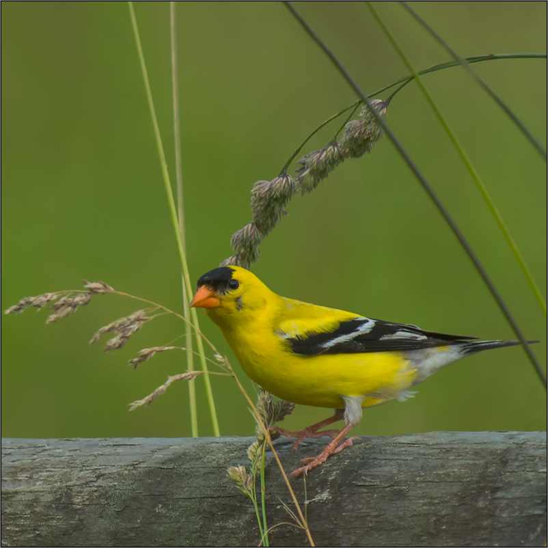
the yellow bird depth	32.0 centimetres
the spot at pixel (260, 370) depth value	31.5 centimetres
camera depth of the spot at pixel (349, 361)	32.0 centimetres
the spot at pixel (317, 377) depth from viewpoint	31.3 centimetres
the spot at pixel (299, 395) distance to camera	31.2 centimetres
Euclidean distance the spot at pixel (260, 370) to the yellow bird located at (324, 351)	2.3 centimetres
